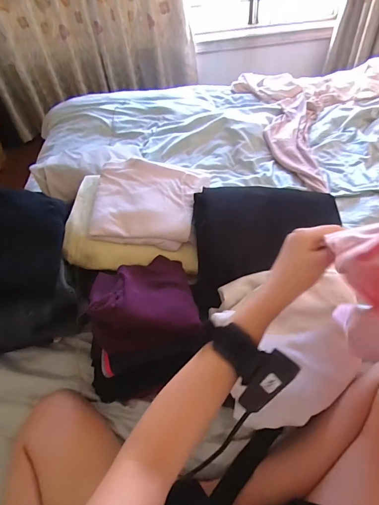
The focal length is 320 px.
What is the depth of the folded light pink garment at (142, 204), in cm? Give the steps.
Edges: (95, 194), (192, 213)
Physical span ≈ 19.5 cm
Apparent span = √((192 − 95)² + (213 − 194)²) = 99 px
Distance = focal length × physical span / apparent span = 320 × 19.5 / 99 = 63.0 cm
